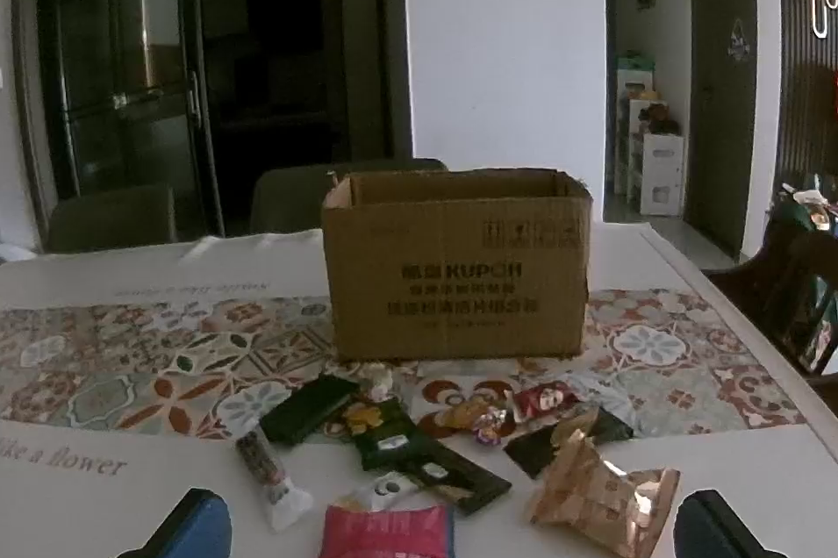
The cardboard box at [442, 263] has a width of 22 cm.
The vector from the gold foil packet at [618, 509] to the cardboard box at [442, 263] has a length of 25 cm.
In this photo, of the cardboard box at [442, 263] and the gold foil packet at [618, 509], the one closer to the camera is the gold foil packet.
